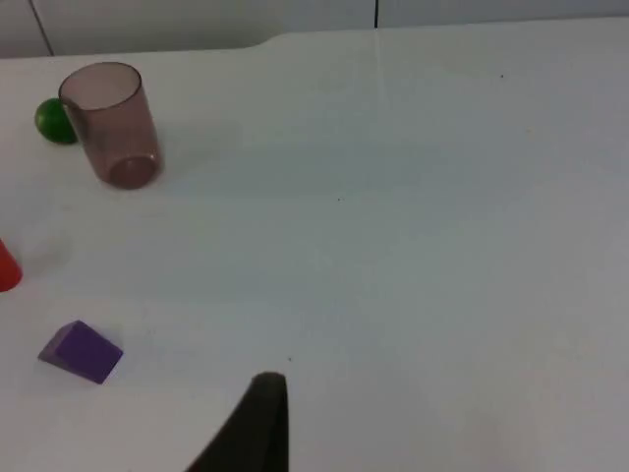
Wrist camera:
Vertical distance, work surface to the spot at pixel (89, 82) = 9.0cm
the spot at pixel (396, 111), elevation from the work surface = 0.0cm
